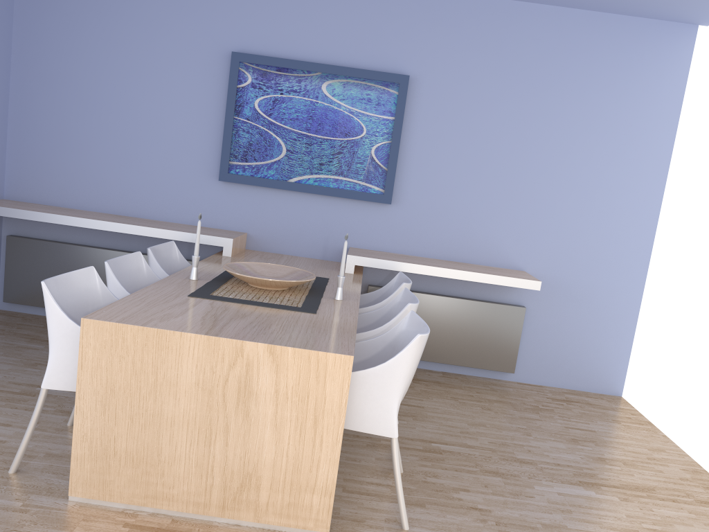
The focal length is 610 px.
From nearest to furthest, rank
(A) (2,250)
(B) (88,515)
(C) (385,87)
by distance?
(B) (88,515), (C) (385,87), (A) (2,250)

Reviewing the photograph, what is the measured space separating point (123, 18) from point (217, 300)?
8.71 feet

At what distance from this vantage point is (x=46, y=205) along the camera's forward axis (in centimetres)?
452

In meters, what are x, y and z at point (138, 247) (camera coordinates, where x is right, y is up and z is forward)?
(-1.61, 0.14, 4.57)

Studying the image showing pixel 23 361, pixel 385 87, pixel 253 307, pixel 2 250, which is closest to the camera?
pixel 253 307

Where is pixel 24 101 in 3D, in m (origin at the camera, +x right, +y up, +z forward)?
(-2.39, 1.19, 4.44)

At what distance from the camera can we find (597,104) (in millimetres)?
4329

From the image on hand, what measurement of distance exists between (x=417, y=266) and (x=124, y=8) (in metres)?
2.75

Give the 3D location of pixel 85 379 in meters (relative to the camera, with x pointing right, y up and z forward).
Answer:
(-0.99, -0.42, 2.27)

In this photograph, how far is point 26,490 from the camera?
7.77ft

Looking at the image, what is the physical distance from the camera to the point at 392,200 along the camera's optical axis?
14.7 ft

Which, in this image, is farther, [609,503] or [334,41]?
[334,41]

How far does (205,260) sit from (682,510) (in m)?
2.90

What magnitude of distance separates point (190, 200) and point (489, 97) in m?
2.28

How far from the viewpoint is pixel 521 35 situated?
4279 millimetres

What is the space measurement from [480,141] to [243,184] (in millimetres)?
1742

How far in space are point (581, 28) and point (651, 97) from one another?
0.69 metres

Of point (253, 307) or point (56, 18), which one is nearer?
point (253, 307)

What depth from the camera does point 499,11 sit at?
4.26 m

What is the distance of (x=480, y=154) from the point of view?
4.40 meters

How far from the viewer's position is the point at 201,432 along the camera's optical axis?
228 centimetres

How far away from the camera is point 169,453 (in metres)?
2.30

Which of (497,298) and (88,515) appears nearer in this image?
(88,515)
